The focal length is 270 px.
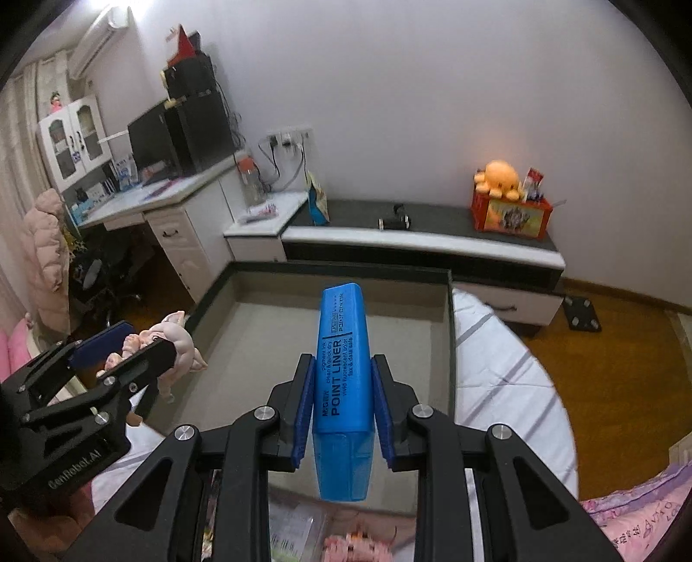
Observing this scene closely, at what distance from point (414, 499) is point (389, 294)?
21.6 centimetres

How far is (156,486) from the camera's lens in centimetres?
4.3

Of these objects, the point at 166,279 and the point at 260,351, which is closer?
the point at 260,351

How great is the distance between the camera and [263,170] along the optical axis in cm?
124.7

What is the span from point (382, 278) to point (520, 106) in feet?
3.598

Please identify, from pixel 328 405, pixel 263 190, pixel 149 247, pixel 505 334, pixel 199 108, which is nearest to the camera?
pixel 328 405

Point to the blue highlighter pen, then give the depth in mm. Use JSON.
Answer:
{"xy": [341, 381], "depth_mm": 101}

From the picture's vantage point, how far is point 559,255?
0.788m

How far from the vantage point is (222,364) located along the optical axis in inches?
10.96

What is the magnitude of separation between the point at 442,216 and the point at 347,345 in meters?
1.090

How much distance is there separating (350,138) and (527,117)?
80.1 cm

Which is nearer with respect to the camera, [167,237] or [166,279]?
[167,237]

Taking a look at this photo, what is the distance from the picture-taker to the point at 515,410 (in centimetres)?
19.5

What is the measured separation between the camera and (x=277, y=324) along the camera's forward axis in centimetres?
31.3

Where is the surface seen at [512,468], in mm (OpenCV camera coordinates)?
(43, 44, 47)

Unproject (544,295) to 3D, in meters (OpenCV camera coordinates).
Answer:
(0.820, -0.006, 0.849)

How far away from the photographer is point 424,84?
2.545ft

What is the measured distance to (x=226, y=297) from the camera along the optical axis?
0.329m
